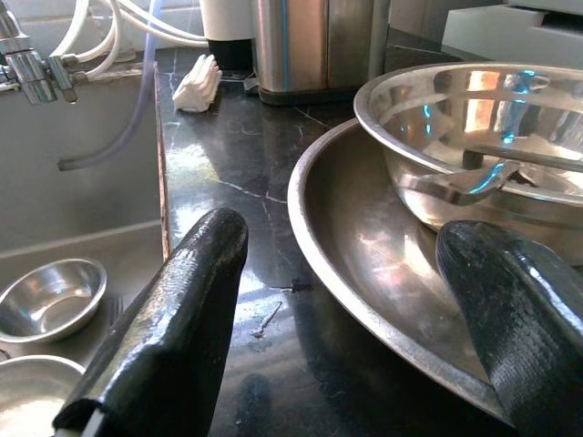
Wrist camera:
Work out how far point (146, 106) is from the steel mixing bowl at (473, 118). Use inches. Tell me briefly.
Roughly 15.5 inches.
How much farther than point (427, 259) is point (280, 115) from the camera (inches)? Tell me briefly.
Close to 5.6 inches.
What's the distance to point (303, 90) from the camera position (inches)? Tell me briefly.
Looks like 12.1 inches.
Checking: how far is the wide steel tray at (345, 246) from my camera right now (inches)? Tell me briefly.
It's about 5.9 inches away.
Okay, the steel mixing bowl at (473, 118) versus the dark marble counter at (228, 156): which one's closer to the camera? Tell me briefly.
The steel mixing bowl, by the look of it.
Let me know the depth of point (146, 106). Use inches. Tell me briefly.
It's 17.9 inches away.
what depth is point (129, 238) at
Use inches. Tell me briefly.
I'd say 21.2 inches.
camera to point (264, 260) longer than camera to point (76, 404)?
Yes.
